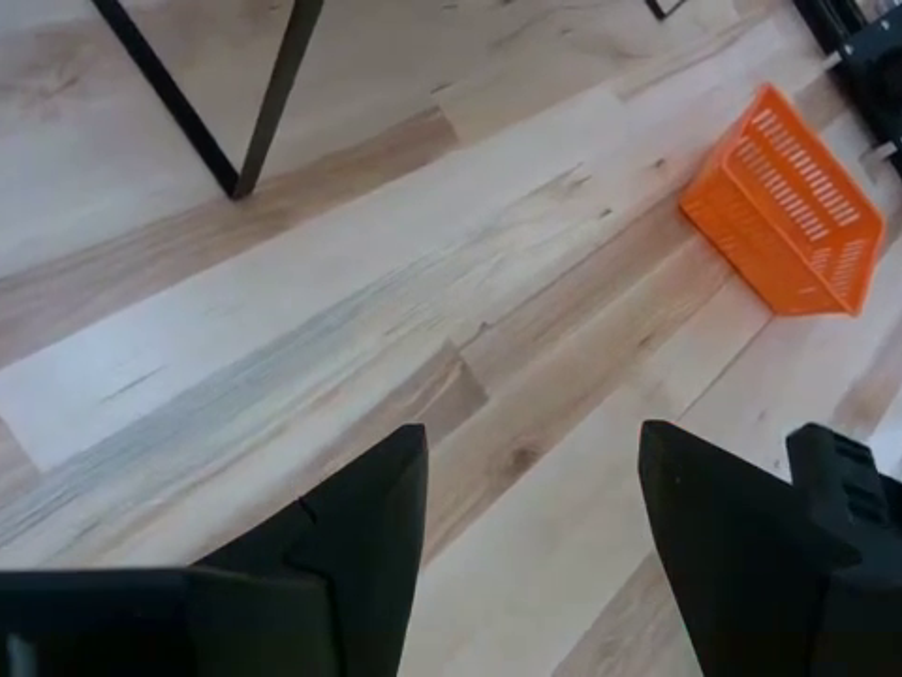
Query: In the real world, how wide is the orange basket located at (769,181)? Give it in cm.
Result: 16.0 centimeters
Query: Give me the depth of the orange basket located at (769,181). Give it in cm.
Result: 49.5 centimeters
